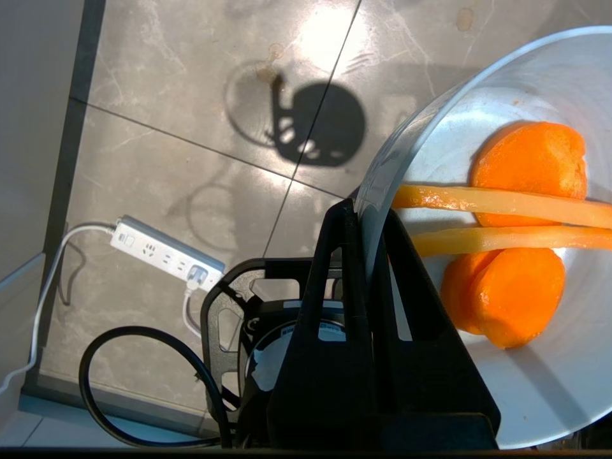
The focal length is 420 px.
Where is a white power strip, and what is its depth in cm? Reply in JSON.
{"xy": [138, 240], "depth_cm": 76.4}
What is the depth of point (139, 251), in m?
0.77
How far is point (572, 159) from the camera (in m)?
0.20
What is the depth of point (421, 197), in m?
0.18
